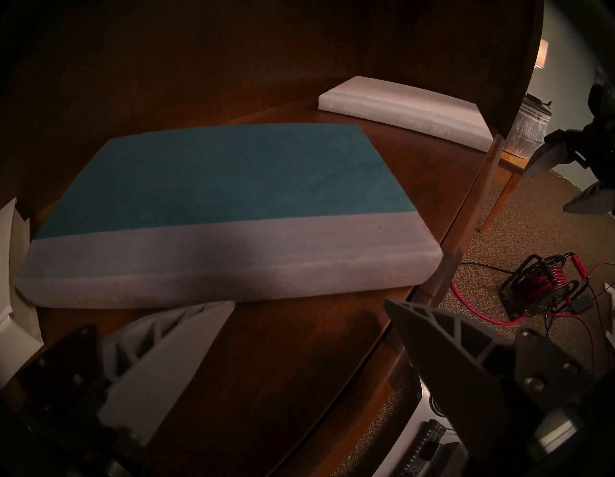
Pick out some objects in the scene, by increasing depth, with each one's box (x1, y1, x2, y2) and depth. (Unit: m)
small wooden table: [38, 96, 502, 477], 0.098 m
teal and gray book: [17, 124, 442, 308], 0.118 m
white book: [319, 76, 493, 151], 0.286 m
small wooden table: [480, 150, 529, 233], 0.966 m

